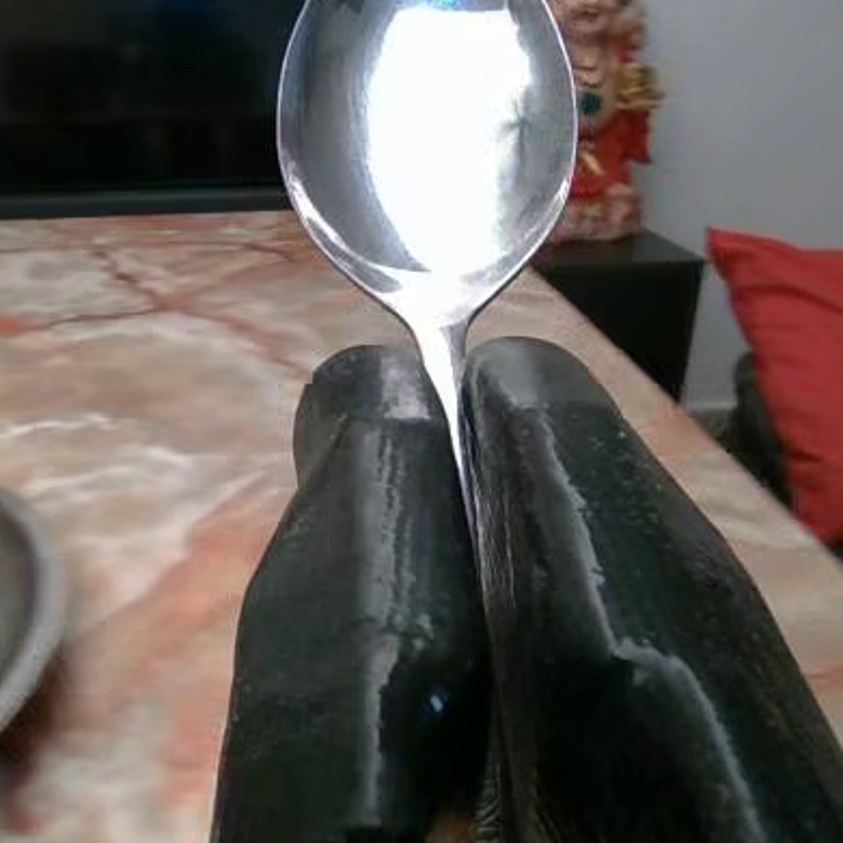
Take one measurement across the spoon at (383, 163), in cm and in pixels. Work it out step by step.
Real size ~ 4.1 cm
Edge pixels: (277, 121), (551, 230)
Size in pixels = sqrt((551 - 277)**2 + (230 - 121)**2) = 295 px
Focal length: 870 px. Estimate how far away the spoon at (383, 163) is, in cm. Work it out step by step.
Depth = focal length * real size / size in pixels = 870 * 4.1 / 295 = 12.1 cm
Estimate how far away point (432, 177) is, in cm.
11.4
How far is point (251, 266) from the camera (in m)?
0.731
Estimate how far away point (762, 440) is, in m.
0.927
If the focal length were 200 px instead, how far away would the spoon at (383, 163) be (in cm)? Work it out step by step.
Depth = focal length * real size / size in pixels = 200 * 4.1 / 295 = 2.8 cm
